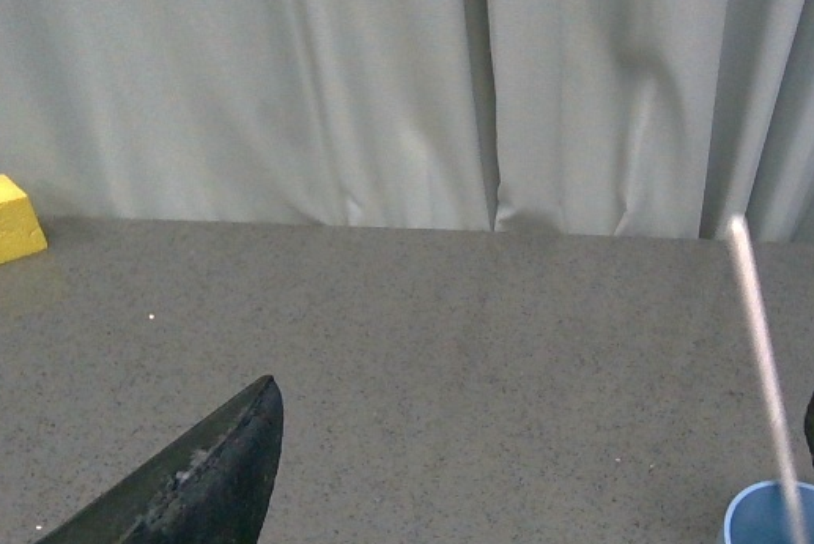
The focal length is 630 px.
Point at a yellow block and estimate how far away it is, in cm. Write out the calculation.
Location: (5, 219)
Edge pixels: (14, 183), (14, 259)
Apparent span = 259 - 183 = 76 px
True span ≈ 7.3 cm
Depth = focal length * true span / apparent span = 630 * 7.3 / 76 = 60.5 cm
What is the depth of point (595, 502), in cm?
41.2
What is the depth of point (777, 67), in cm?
59.4
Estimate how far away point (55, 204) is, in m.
0.663
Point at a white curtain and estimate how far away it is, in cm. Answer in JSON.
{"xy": [375, 54], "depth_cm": 57.4}
